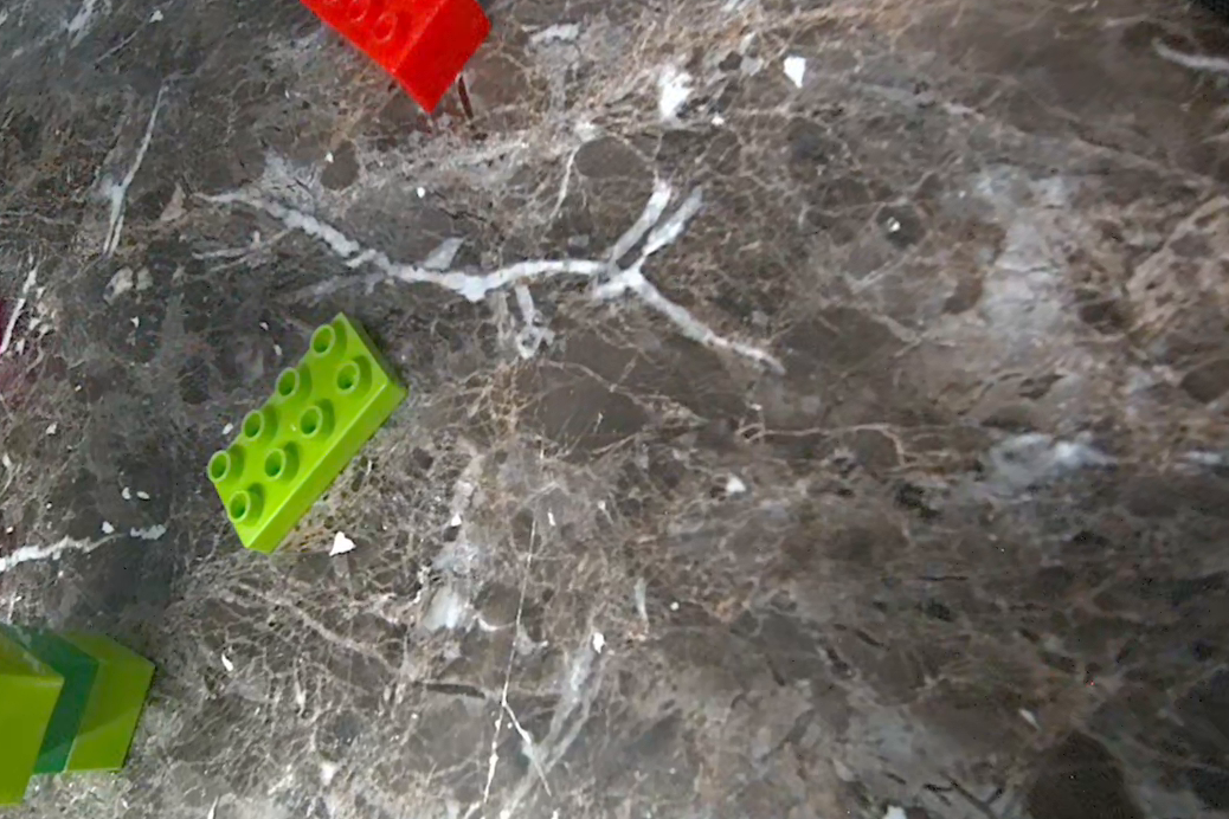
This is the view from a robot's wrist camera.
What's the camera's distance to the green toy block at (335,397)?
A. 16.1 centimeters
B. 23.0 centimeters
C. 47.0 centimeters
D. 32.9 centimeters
B.
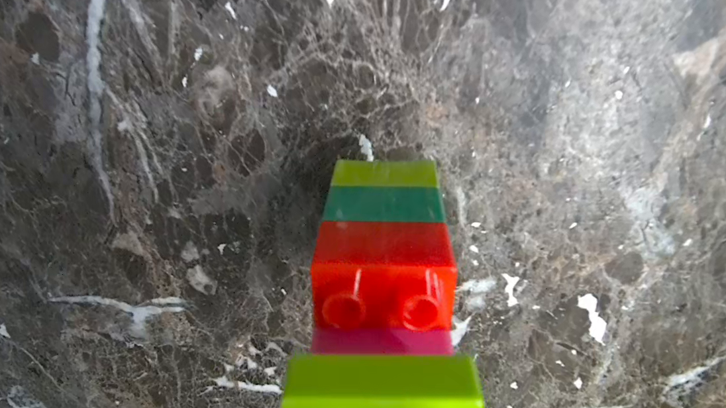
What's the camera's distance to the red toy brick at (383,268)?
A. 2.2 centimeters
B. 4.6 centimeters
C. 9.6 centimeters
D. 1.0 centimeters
C.
